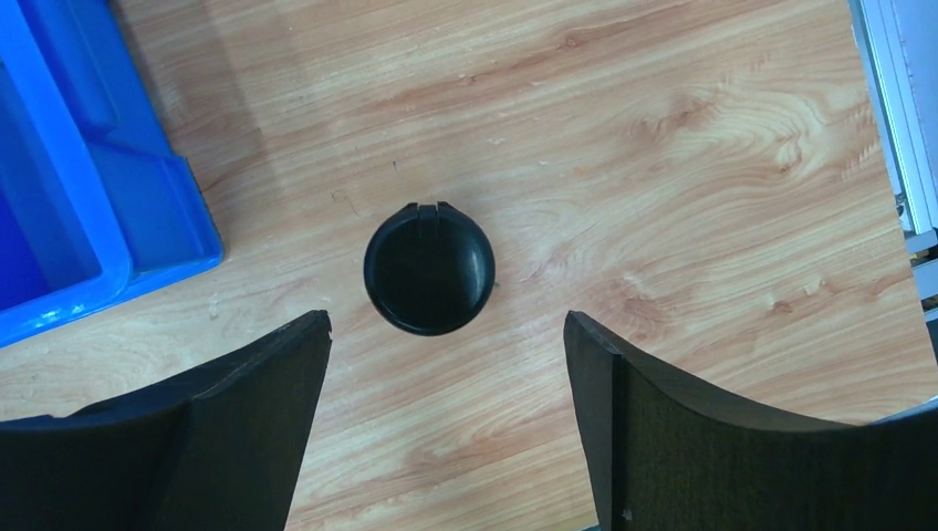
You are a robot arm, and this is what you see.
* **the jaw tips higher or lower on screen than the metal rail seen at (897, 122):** lower
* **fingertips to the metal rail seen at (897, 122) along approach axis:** 0.163 m
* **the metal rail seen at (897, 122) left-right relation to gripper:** right
